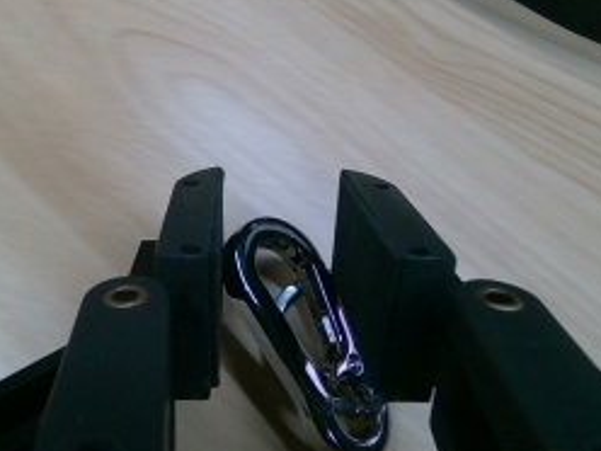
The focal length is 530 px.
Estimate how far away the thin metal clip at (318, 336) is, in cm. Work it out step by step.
Actual size ≈ 1.4 cm
Opposite edges: (273, 363), (346, 320)
Apparent size = sqrt((346 - 273)^2 + (363 - 320)^2) = 85 px
Depth = focal length * actual size / apparent size = 530 * 1.4 / 85 = 8.7 cm
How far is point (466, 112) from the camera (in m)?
0.137
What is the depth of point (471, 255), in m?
0.118
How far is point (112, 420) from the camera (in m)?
0.051
